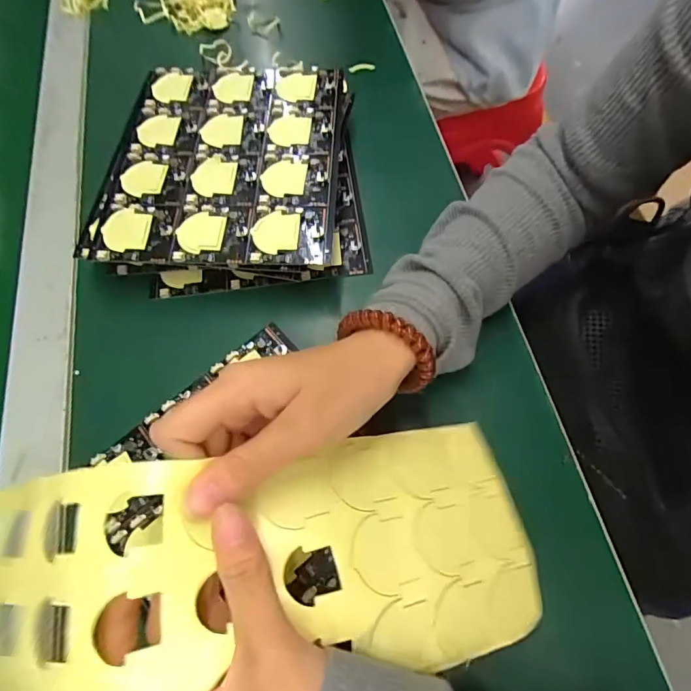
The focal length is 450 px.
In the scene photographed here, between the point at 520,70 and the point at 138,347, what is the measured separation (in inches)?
27.24

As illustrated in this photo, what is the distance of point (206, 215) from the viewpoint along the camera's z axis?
0.303 metres

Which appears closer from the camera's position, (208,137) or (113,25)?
(208,137)

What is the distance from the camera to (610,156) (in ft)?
0.824

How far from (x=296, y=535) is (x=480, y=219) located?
0.200m

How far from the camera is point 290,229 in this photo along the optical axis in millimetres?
291

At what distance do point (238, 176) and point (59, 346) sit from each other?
171mm

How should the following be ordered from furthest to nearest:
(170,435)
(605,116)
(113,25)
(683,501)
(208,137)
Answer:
(113,25) → (208,137) → (683,501) → (605,116) → (170,435)

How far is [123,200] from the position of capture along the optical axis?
309 millimetres

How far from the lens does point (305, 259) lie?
0.934 feet

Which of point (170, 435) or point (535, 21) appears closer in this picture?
point (170, 435)

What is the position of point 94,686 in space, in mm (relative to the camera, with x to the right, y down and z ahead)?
(-86, 116, 153)

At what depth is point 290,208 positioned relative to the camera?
0.987 feet

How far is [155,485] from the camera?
0.174 m

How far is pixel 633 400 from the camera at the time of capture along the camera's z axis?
0.996ft

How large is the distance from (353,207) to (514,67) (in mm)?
530

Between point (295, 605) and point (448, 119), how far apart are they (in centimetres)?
79.9

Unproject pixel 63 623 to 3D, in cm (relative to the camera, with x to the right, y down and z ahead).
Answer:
(-10.3, 10.2, 16.5)

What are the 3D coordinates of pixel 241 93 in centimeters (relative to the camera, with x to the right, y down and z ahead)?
(-8.1, -19.8, 35.2)

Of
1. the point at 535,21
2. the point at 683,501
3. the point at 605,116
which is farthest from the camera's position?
the point at 535,21

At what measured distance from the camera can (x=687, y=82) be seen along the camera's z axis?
0.199 meters

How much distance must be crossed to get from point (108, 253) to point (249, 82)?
7.05 inches

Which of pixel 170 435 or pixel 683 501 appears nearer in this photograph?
pixel 170 435
